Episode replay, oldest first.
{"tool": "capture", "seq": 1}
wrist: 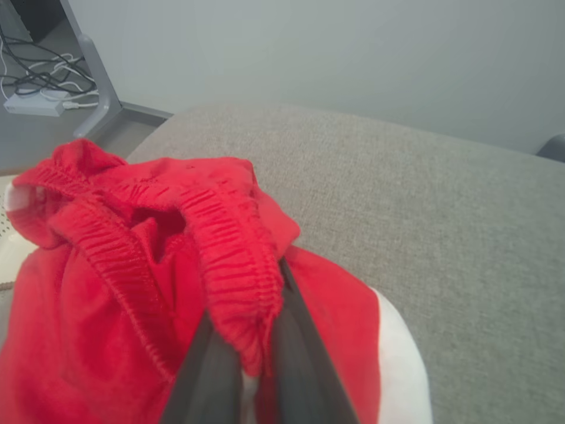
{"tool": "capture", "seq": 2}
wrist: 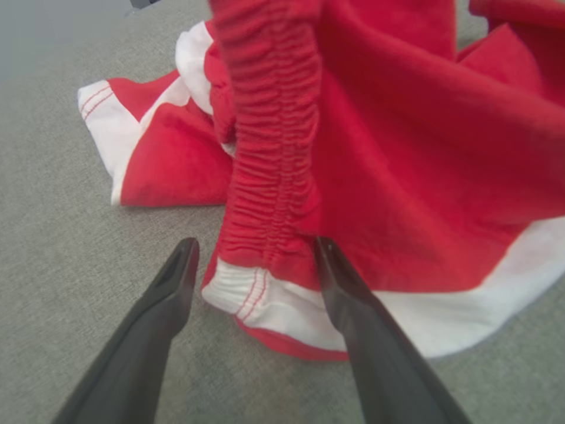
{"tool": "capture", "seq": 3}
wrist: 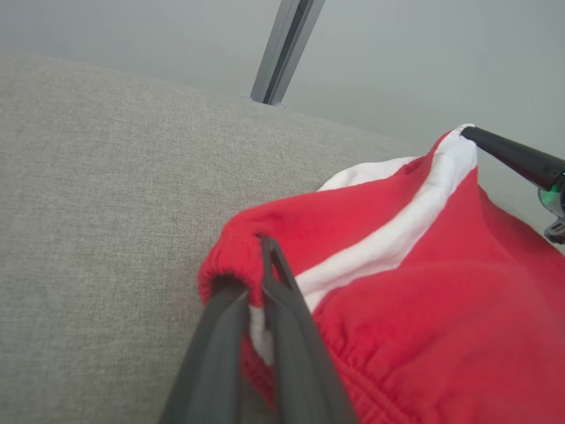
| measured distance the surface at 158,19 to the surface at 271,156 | 0.407 m |
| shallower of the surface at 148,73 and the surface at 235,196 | the surface at 235,196 |
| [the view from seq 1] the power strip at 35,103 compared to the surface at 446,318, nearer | the surface at 446,318 |
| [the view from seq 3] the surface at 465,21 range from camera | 0.567 m |
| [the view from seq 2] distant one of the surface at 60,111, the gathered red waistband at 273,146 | the surface at 60,111 |
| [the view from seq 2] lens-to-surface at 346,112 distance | 0.103 m |
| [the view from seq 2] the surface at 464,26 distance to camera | 0.190 m |
